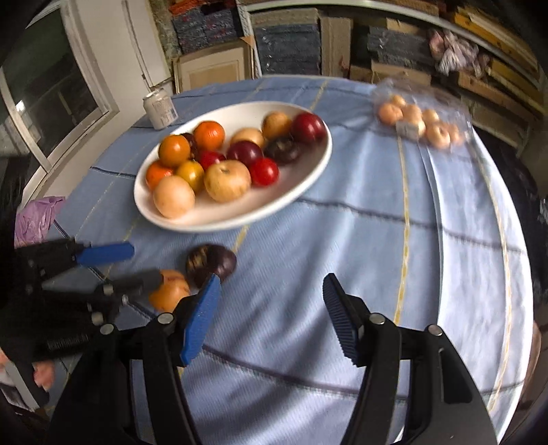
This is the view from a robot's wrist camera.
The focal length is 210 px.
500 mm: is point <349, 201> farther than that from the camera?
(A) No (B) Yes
A
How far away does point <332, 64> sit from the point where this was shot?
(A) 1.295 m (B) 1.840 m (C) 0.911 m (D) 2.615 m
C
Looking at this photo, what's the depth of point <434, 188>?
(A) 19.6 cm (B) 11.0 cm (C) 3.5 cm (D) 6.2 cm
A
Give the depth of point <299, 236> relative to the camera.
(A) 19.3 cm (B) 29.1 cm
A
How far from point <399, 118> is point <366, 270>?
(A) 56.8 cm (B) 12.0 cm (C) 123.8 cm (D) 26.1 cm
D
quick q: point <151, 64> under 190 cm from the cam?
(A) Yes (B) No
A
